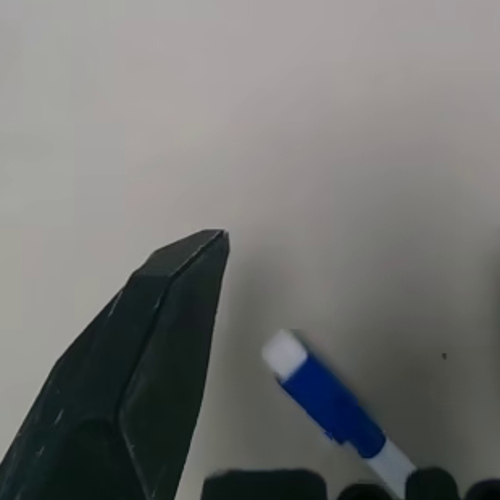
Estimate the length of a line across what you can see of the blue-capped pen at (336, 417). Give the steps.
Actual span ~ 1.2 cm
Opposite edges: (324, 430), (356, 400)
Span in pixels = sqrt((356 - 324)**2 + (430 - 400)**2) = 44 px
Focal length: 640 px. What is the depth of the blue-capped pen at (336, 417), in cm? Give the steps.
Distance from the camera = focal length * actual span / span in pixels = 640 * 1.2 / 44 = 17.5 cm
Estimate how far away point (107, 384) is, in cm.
7.9
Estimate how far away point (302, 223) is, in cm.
17.6
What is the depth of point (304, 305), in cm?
17.6
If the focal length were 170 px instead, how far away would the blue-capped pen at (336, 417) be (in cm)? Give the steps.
Distance from the camera = focal length * actual span / span in pixels = 170 * 1.2 / 44 = 4.6 cm
